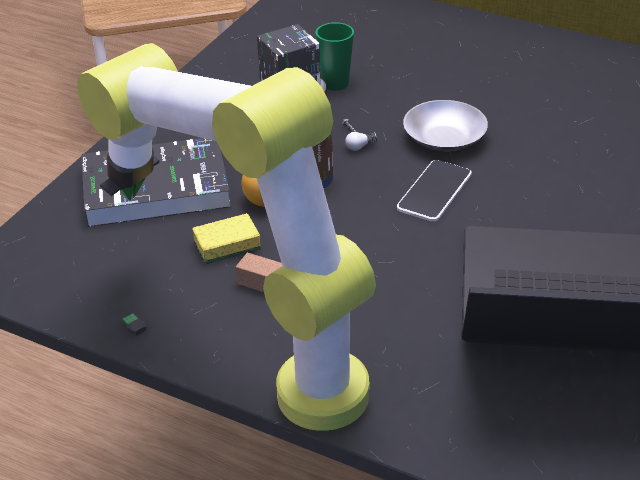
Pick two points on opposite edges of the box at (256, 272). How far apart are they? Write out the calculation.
Actual span ≈ 4.4 cm
Edges: (252, 287), (261, 257)
Span in the image = √((261 − 252)² + (287 − 257)²) = 31 px
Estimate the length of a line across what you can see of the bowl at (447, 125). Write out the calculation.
Actual span ≈ 13.9 cm
Edges: (404, 125), (487, 125)
Span in the image = 487 − 404 = 83 px
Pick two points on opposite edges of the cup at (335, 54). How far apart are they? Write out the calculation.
Actual span ≈ 11.8 cm
Edges: (335, 23), (335, 90)
Span in the image = 90 − 23 = 67 px
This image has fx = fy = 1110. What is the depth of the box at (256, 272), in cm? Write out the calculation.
Distance from the camera = focal length × actual span / span in the image = 1110 × 4.4 / 31 = 157.5 cm
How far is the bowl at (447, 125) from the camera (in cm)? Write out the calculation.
Distance from the camera = focal length × actual span / span in the image = 1110 × 13.9 / 83 = 185.9 cm
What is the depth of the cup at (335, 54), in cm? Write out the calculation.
Distance from the camera = focal length × actual span / span in the image = 1110 × 11.8 / 67 = 195.5 cm
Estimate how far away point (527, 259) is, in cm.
162.3
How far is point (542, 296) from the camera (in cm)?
129.6
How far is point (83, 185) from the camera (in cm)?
175.2
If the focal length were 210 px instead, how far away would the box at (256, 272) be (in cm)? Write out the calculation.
Distance from the camera = focal length × actual span / span in the image = 210 × 4.4 / 31 = 29.8 cm
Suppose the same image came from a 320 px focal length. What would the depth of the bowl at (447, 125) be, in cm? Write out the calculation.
Distance from the camera = focal length × actual span / span in the image = 320 × 13.9 / 83 = 53.6 cm
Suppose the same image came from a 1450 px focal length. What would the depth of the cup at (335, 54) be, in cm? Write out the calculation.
Distance from the camera = focal length × actual span / span in the image = 1450 × 11.8 / 67 = 255.4 cm
